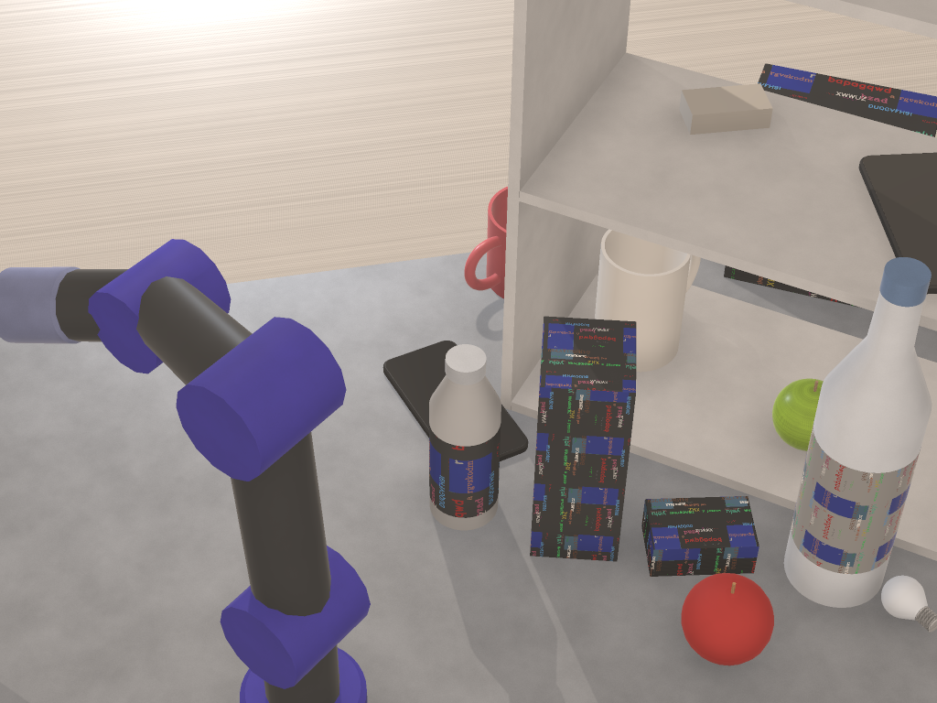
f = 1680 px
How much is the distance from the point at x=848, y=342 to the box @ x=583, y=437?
37 cm.
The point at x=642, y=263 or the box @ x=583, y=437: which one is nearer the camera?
The box @ x=583, y=437.
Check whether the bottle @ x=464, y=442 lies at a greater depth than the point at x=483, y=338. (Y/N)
N.
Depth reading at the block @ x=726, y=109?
131 cm.
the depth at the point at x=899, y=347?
112 cm.
